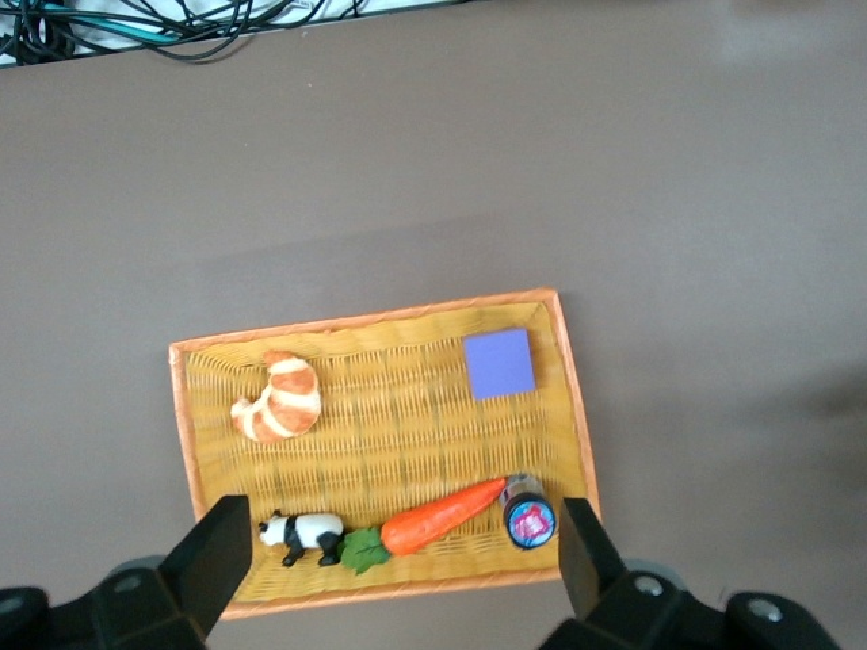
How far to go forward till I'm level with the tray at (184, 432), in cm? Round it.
It's 35 centimeters.
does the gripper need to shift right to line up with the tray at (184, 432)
No
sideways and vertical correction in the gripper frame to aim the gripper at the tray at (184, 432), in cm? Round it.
Go 24 centimeters to the left and 7 centimeters down.
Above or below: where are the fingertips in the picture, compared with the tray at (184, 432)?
The fingertips appear below the tray at (184, 432) in the picture.
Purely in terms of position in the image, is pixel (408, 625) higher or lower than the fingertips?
In the image, pixel (408, 625) appears lower than the fingertips.
